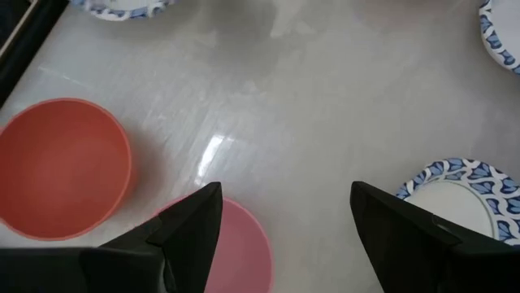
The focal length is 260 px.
How far forward is the orange bowl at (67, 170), measured from the fingertips along where the gripper points (meters)? A rough figure will do.
=> 0.21 m.
How much left-right adjustment before the fingers are lined up with the orange bowl (meters)? A rough figure will do.
=> 0.26 m to the left.
